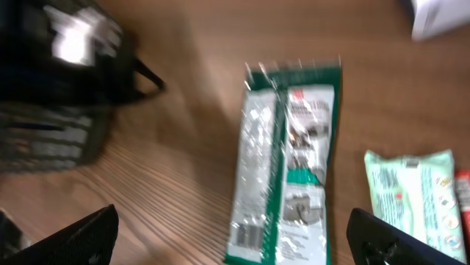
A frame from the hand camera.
whats the distance to the packet at 410,179 from the gripper fingers
(in mm)
251

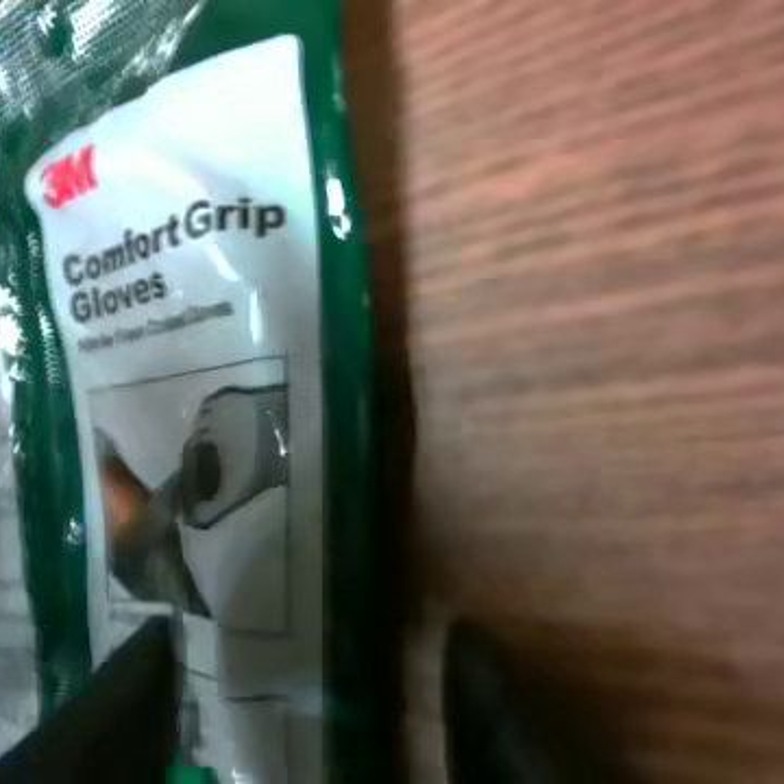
whats the distance to the packet at 140,295 from the gripper fingers
(in mm)
58

